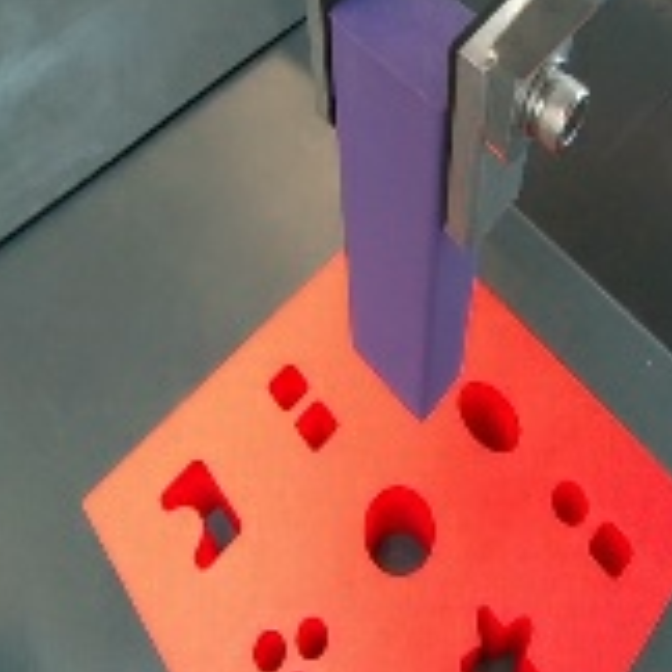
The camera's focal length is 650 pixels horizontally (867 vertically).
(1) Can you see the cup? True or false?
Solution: False
